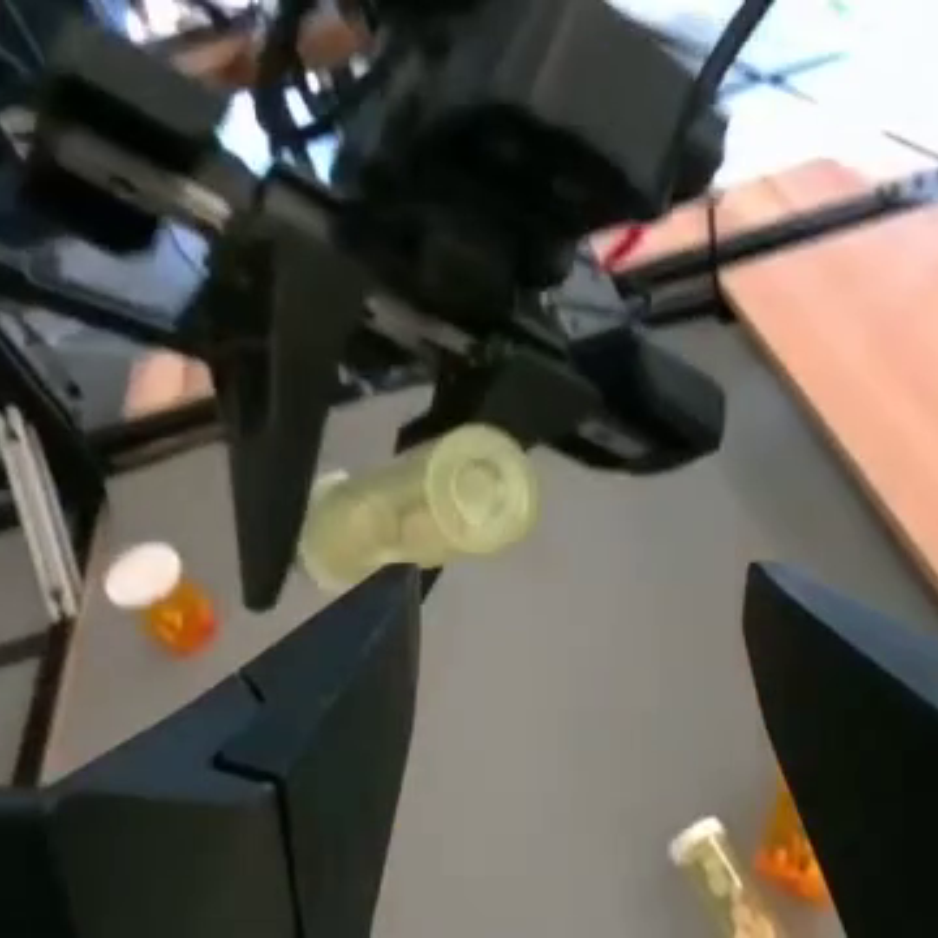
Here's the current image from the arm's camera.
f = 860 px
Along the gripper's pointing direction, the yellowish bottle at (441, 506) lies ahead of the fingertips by 1.9 in.
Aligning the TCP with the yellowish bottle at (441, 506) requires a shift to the left.
